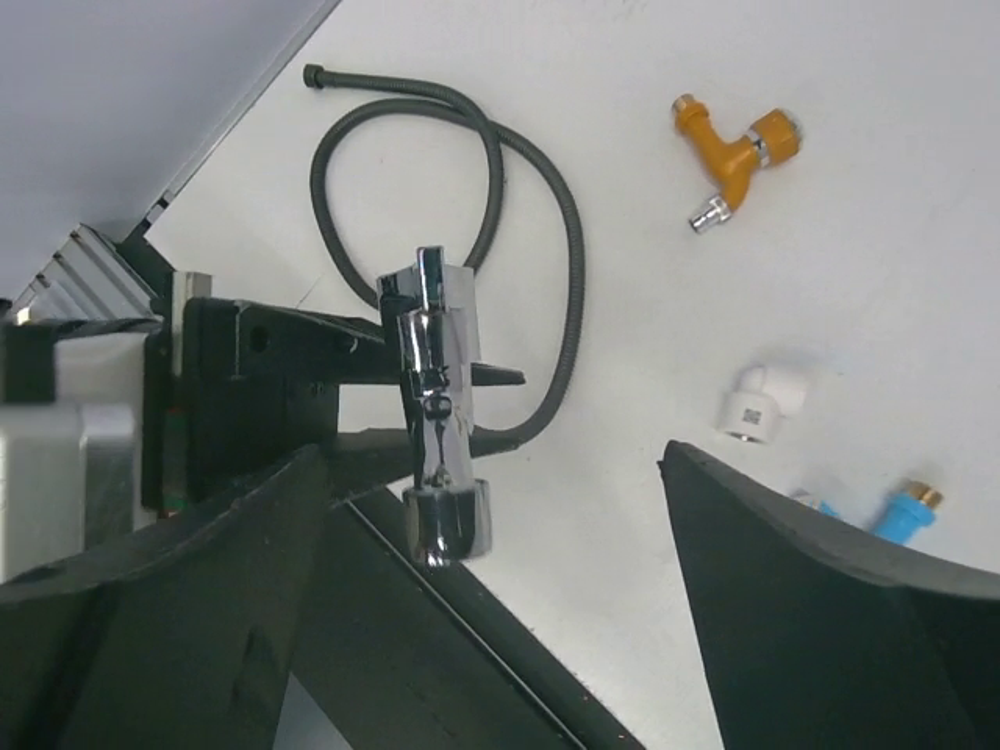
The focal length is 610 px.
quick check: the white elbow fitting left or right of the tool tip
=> Right.
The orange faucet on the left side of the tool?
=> No.
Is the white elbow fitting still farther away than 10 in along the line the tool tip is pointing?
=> No.
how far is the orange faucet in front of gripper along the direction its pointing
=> Roughly 14.0 in.
